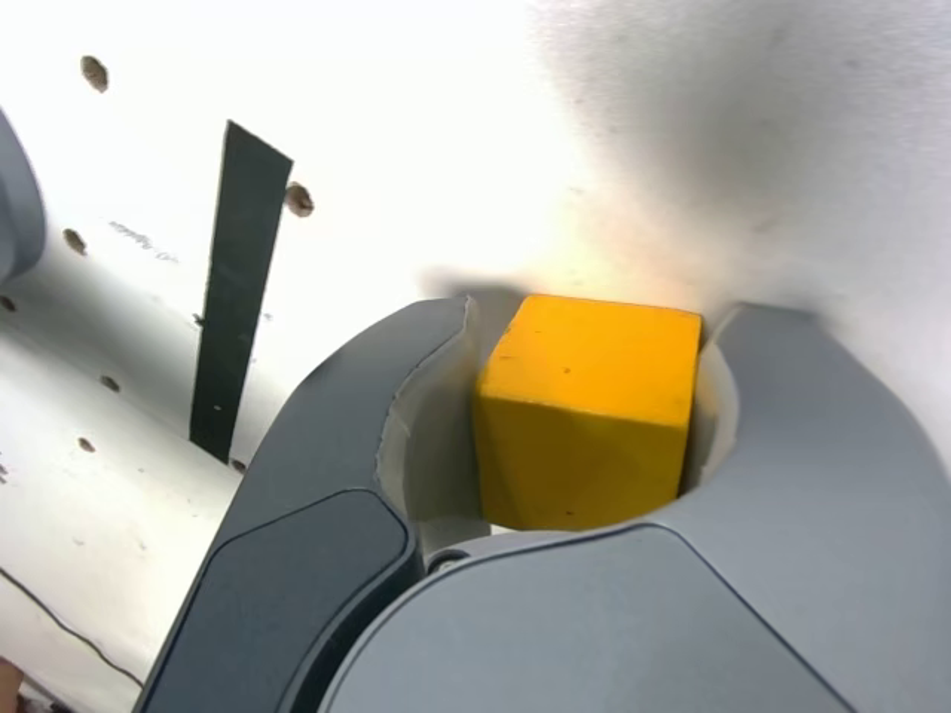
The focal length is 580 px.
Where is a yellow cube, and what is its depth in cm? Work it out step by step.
Position in the image: (583, 400)
Endpoints: (472, 405), (686, 429)
Size in pixels = √((686 − 472)² + (429 − 405)²) = 215 px
Real size ≈ 3.9 cm
Depth = focal length × real size ÷ size in pixels = 580 × 3.9 ÷ 215 = 10.5 cm
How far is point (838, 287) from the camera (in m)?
0.114
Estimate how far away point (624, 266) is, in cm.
12.8
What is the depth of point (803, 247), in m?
0.112
